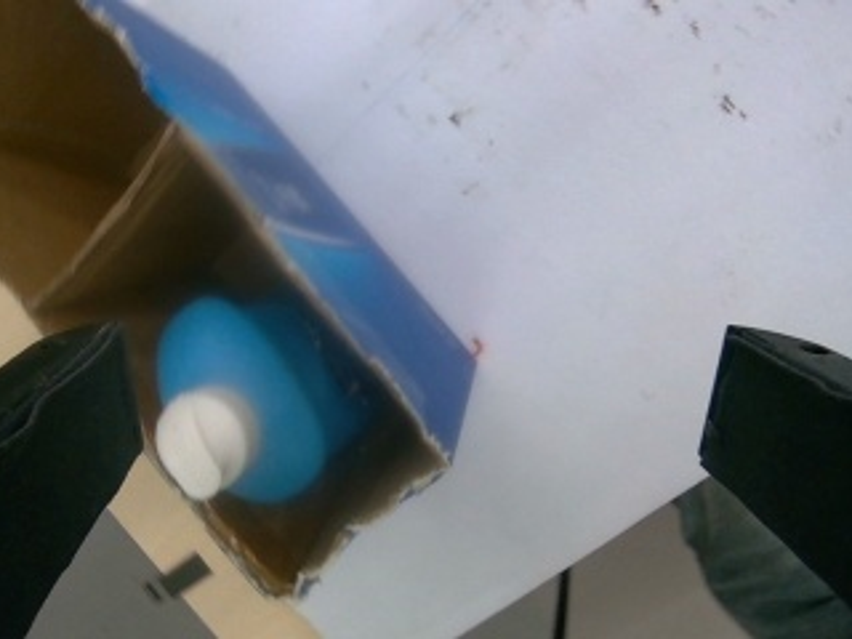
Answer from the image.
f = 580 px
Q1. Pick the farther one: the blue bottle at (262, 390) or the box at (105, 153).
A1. box

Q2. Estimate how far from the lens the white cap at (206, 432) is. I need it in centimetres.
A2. 17.7

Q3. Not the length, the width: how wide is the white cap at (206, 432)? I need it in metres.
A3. 0.030

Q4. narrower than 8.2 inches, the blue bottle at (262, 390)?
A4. Yes

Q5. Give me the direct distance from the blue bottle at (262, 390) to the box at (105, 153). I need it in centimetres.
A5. 22.6

